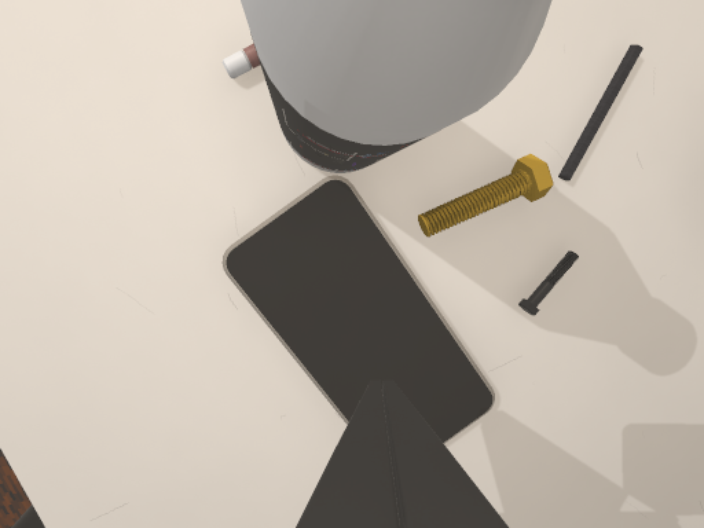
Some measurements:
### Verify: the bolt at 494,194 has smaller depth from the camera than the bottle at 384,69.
no

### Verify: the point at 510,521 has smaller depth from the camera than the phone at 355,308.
no

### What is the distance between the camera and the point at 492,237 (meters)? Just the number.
0.202

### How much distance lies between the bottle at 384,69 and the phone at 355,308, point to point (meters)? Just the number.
0.142

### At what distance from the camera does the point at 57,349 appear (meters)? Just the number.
0.185

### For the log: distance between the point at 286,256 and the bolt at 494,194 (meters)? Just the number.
0.099

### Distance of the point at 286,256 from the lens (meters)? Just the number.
0.183

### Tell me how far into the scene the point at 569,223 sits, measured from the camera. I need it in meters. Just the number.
0.206

